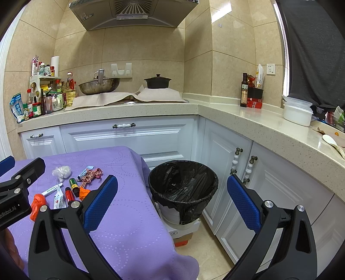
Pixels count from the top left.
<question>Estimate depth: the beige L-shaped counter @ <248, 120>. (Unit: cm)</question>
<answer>Approx. 37.9 centimetres.</answer>
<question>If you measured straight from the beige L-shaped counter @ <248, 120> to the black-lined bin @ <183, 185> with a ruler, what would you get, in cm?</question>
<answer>Approx. 41.4 centimetres.</answer>
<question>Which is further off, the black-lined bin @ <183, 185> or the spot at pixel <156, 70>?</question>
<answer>The spot at pixel <156, 70>.</answer>
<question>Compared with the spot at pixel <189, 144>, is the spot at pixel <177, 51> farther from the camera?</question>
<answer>Yes.</answer>
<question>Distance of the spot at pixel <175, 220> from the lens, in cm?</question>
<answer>Approx. 46.6 centimetres.</answer>
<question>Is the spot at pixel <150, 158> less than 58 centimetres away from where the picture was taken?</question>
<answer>No.</answer>
